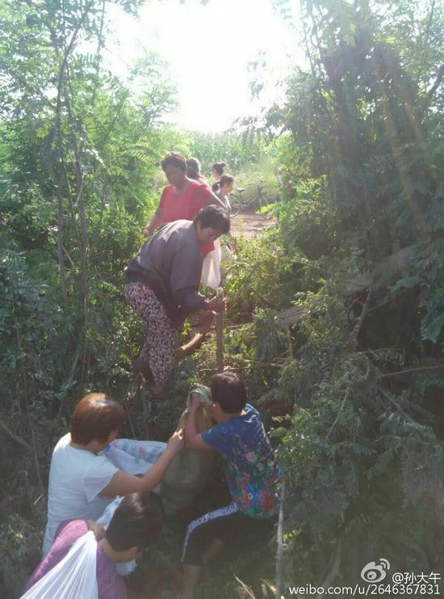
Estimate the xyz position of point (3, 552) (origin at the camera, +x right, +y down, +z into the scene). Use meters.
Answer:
(-1.15, 1.33, 2.71)

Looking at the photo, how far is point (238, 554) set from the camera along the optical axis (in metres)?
2.71

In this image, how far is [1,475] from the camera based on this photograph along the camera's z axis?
10.7ft

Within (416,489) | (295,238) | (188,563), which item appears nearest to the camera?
(416,489)

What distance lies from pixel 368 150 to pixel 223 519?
7.67 feet

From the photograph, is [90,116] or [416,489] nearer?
[416,489]

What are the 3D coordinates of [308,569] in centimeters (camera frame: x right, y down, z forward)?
(39, 122, 232)

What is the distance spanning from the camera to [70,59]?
310 cm

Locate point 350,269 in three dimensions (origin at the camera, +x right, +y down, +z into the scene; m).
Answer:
(0.75, -0.17, 3.02)

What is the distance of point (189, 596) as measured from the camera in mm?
2580

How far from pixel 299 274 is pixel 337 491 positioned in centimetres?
203

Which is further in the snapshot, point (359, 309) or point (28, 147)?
point (28, 147)

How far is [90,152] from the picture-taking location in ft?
10.4

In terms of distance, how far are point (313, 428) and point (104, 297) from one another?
203 cm

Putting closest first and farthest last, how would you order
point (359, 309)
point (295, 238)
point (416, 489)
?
point (416, 489) → point (359, 309) → point (295, 238)

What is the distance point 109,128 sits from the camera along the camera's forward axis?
131 inches

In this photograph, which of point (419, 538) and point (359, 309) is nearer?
point (419, 538)

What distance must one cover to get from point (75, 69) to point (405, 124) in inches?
79.6

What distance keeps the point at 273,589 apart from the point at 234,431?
74 cm

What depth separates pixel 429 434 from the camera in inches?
88.0

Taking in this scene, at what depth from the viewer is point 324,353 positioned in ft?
9.41

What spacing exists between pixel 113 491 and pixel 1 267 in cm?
165

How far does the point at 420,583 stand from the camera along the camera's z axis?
2205 mm
